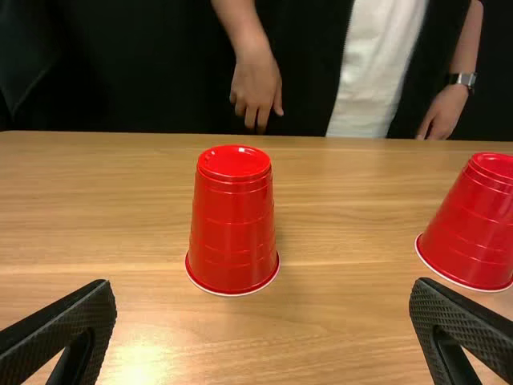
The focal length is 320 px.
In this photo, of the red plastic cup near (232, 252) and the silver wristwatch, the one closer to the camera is the red plastic cup.
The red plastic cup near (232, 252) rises 5 inches from the tabletop.
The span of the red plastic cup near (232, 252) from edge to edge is 3 inches.
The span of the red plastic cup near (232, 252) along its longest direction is 5 inches.
